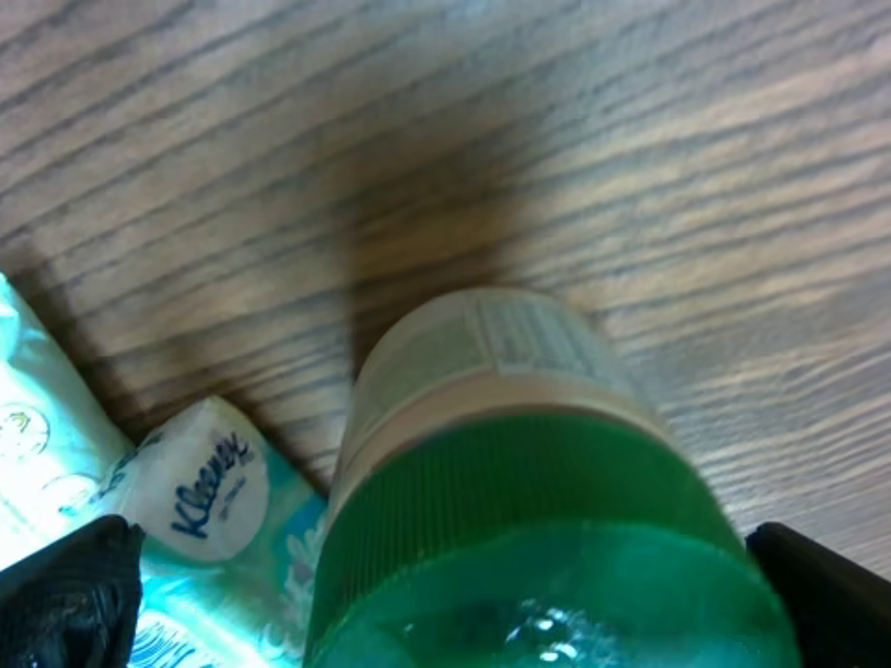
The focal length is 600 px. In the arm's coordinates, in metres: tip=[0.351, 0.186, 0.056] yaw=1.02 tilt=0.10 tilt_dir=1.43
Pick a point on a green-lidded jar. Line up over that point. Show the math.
Green-lidded jar: pixel (533, 548)
Spot straight below the gripper: (436, 376)
Gap right in the picture ≈ 0.007 m
Gap up in the picture ≈ 0.022 m, ignoring height (the point only appears below the landing spot because of the viewpoint)
Picture right, in the arm's axes = (cos(yaw), sin(yaw)) = (cos(1.02), sin(1.02)) = (0.523, 0.852)
Picture up, in the arm's axes = (-sin(yaw), cos(yaw)) = (-0.852, 0.523)
Move = gap right · picture right + gap up · picture up = 0.007 · (0.523, 0.852) + 0.022 · (-0.852, 0.523) = (-0.015, 0.017) m
Target = tip + move = (0.351, 0.186) + (-0.015, 0.017) = (0.336, 0.203) m
Length of the move = √((-0.015)² + 0.017²) = 0.023 m
Lined up already (within 0.02 m)? 0.023 ≥ 0.02, so no
